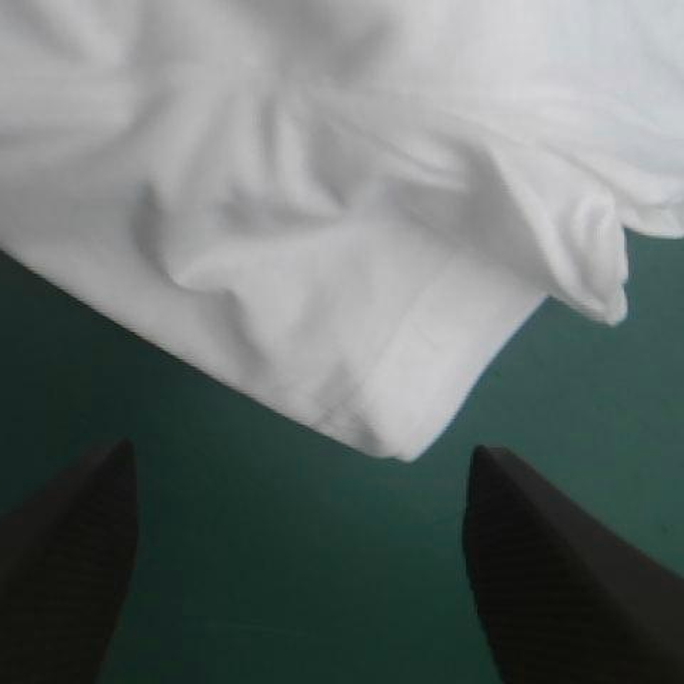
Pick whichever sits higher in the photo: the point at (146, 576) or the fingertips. The fingertips
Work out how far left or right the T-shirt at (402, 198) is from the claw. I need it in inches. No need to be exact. Right 1 inch
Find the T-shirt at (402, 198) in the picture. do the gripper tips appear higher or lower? Lower
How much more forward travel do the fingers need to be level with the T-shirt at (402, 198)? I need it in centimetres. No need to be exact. 9 centimetres
